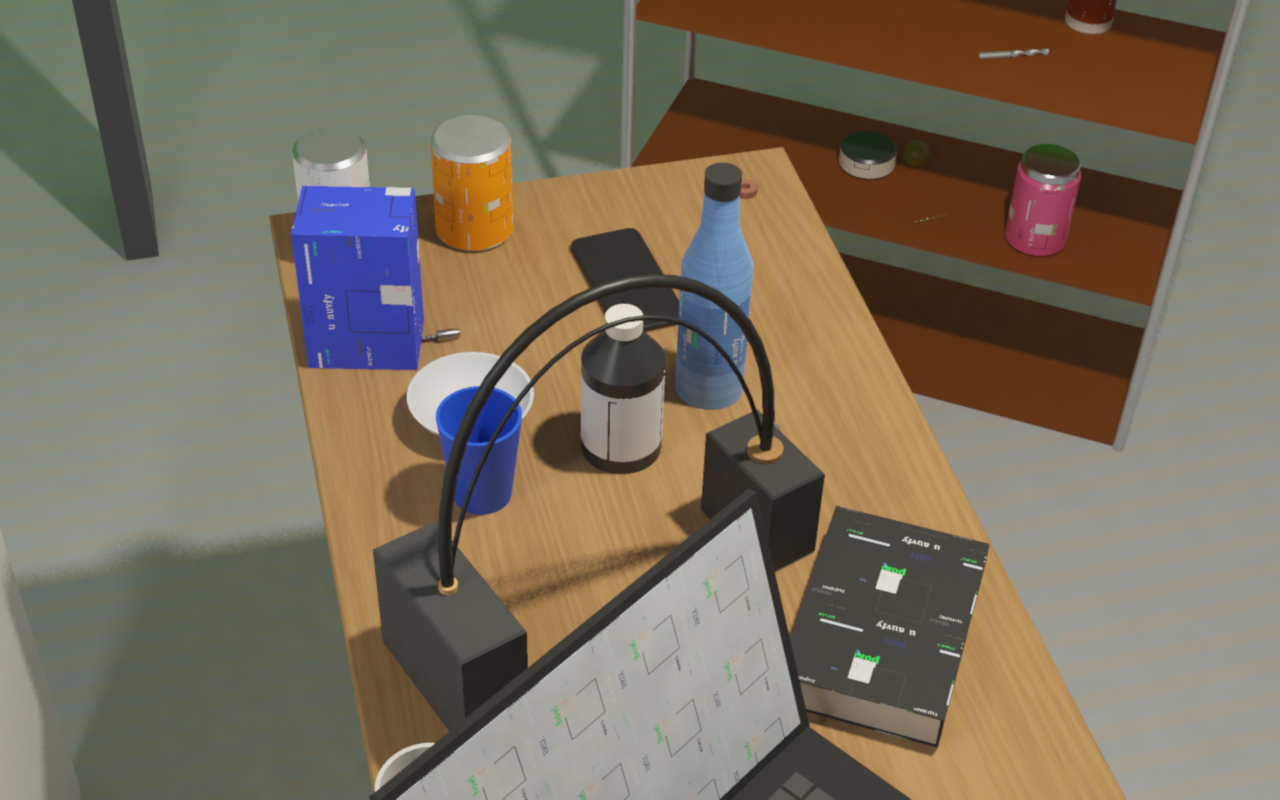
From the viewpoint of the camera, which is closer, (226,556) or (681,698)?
(681,698)

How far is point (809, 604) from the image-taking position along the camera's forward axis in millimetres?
1426

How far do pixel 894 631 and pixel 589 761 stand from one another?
309mm

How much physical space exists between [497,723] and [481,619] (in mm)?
182

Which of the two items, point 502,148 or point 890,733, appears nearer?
point 890,733

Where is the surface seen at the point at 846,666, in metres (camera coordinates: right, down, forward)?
(0.152, 0.196, 1.383)

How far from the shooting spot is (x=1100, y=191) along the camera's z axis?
111.09 inches

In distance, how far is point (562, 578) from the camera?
1.483 meters

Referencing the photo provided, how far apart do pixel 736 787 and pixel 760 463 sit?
260 millimetres

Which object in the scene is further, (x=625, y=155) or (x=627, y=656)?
(x=625, y=155)

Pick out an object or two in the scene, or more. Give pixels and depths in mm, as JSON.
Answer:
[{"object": "phone", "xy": [623, 261], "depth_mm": 1761}, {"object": "plug", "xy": [444, 335], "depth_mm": 1678}]

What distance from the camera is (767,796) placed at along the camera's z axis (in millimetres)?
1323

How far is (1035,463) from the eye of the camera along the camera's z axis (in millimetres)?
2797

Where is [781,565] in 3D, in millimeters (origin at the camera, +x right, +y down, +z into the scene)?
(112, 132, 1491)

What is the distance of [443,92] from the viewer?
3.469 m

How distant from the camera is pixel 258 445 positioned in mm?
2785

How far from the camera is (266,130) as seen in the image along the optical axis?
11.051 ft

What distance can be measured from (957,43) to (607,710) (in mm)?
1626
